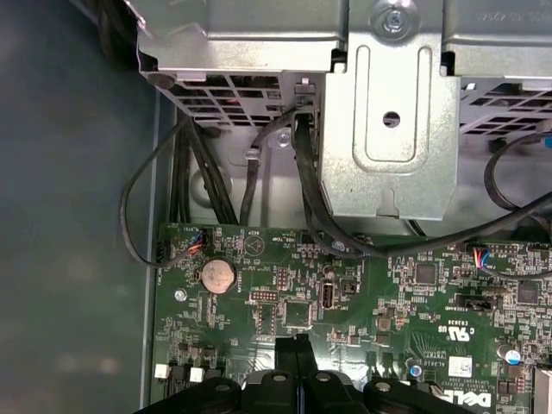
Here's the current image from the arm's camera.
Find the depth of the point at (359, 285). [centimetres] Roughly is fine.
20 centimeters
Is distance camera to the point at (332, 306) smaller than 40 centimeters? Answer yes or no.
yes
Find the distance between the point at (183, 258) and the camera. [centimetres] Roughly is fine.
19 centimeters
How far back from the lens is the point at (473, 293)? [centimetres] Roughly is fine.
20 centimeters
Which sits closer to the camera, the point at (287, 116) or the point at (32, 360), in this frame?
the point at (32, 360)
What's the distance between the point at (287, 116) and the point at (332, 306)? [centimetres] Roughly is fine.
11 centimeters
